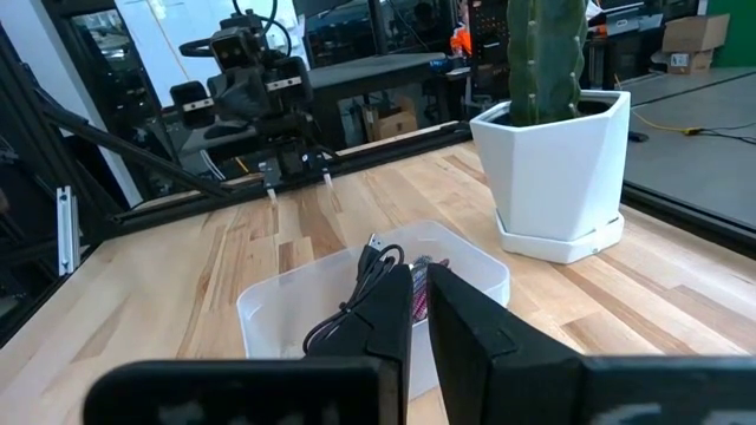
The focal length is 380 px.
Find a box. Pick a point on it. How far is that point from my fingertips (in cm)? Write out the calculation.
Where the fingertips would meet: pixel (422, 278), depth ≈ 10.9 cm
Box: pixel (390, 123), depth ≈ 345.9 cm
Ahead = object depth − fingertip depth = 345.9 − 10.9 = 335.0 cm
Right of the fingertips ≈ 3.8 cm
Down from the fingertips ≈ -82.7 cm
Total distance = √(ahead² + right² + down²) = √(335.0² + 3.8² + (-82.7)²) = 345.1 cm
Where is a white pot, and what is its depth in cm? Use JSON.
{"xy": [552, 163], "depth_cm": 33.7}
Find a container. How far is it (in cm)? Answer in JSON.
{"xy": [285, 305], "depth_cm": 33.8}
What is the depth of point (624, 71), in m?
4.412
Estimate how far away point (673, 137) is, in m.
2.868
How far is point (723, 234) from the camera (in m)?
0.360
